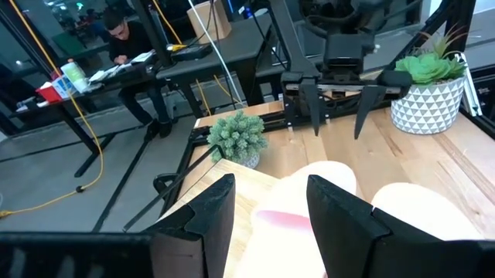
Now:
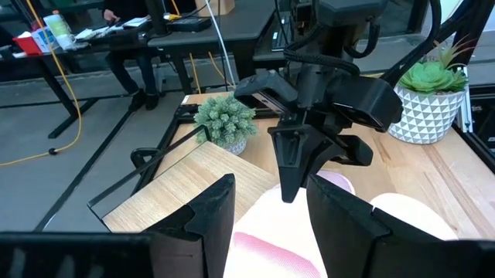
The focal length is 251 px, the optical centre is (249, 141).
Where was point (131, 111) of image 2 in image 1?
[147, 141]
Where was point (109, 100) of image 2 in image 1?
[125, 133]
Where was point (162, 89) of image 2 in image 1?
[173, 115]
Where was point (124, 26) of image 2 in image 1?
[132, 63]
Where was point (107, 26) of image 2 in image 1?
[116, 65]
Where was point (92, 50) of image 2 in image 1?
[105, 89]
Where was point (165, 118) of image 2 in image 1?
[180, 143]
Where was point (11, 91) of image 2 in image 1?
[38, 138]
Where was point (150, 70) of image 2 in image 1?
[161, 100]
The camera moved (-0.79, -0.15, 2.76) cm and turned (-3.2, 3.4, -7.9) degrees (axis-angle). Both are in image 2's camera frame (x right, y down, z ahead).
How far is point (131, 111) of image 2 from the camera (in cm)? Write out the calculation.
Same point in image 1: (147, 141)
Lens distortion: small
Without the rotation = (147, 141) rotated by (3.2, -3.4, 7.9) degrees = (131, 111)
Parallax in x = 131 - 131 = 0 px, too small to triangulate
Depth by eye ≈ 279.0 cm
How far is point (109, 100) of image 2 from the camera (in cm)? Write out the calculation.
Same point in image 1: (125, 133)
Lens distortion: small
Without the rotation = (125, 133) rotated by (3.2, -3.4, 7.9) degrees = (109, 100)
Parallax in x = 109 - 109 = 0 px, too small to triangulate
Depth by eye ≈ 310.5 cm
